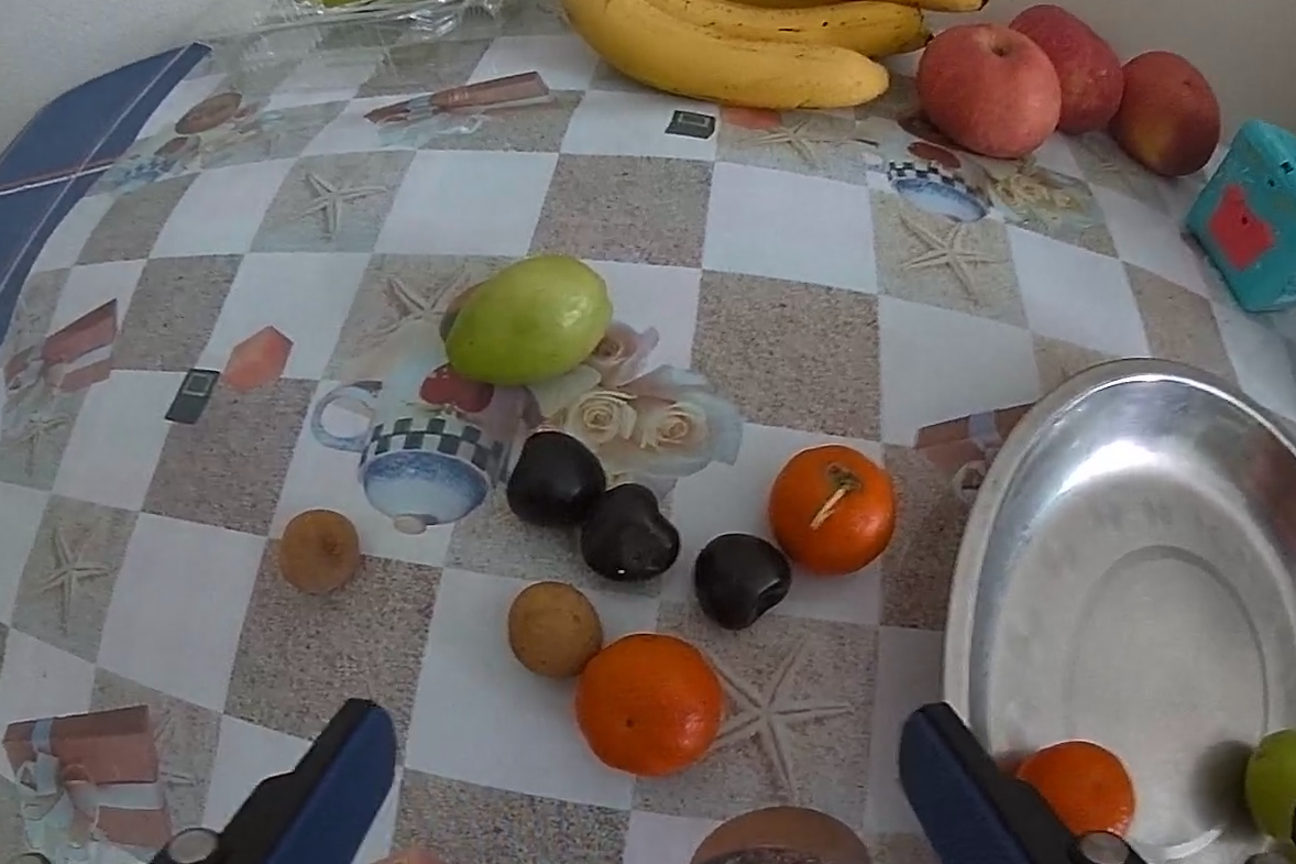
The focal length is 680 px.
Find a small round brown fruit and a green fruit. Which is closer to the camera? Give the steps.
Small round brown fruit: pixel (552, 621), depth ~ 17.3 cm
Green fruit: pixel (540, 313), depth ~ 19.7 cm
Compare the depths: 17.3 < 19.7
Closer: small round brown fruit
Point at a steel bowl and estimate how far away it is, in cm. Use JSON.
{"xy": [1157, 581], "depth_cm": 19.5}
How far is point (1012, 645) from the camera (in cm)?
18.8
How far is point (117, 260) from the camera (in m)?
0.254
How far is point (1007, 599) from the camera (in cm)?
19.1
